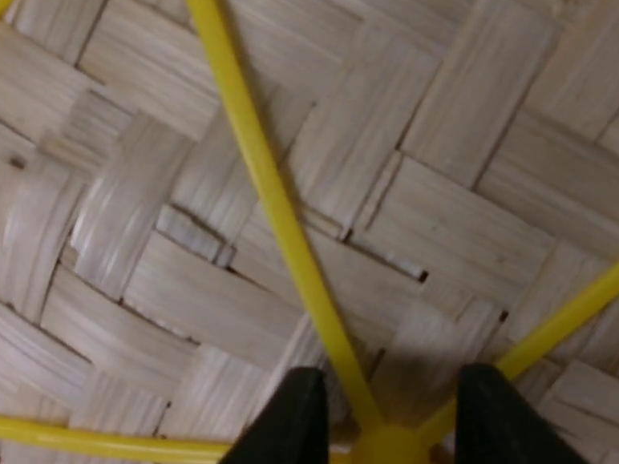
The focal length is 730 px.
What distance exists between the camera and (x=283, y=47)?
0.113 meters

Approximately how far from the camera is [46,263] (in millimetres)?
128

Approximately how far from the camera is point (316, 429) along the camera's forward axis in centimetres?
10.3

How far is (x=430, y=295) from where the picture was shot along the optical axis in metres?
0.120

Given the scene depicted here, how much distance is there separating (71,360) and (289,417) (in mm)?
54

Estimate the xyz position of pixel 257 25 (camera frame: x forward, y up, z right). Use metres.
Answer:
(0.113, 0.032, -0.008)

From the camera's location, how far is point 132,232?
0.406ft

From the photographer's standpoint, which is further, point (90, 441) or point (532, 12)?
point (90, 441)

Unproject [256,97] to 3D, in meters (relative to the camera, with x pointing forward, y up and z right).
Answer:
(0.116, 0.021, -0.008)

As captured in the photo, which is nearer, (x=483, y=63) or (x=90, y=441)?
(x=483, y=63)

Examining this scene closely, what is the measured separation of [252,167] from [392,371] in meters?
0.043

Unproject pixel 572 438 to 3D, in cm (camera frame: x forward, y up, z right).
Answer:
(12.2, -3.6, 4.5)

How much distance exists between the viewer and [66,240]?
12.6cm

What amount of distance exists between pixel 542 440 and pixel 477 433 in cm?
1.1

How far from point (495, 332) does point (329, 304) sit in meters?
0.028

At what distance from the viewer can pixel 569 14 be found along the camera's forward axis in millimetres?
106

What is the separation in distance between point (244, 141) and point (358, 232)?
0.023 metres

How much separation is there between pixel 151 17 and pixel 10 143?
0.031m

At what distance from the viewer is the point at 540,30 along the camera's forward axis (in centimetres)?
10.6

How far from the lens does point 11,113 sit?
0.123 metres
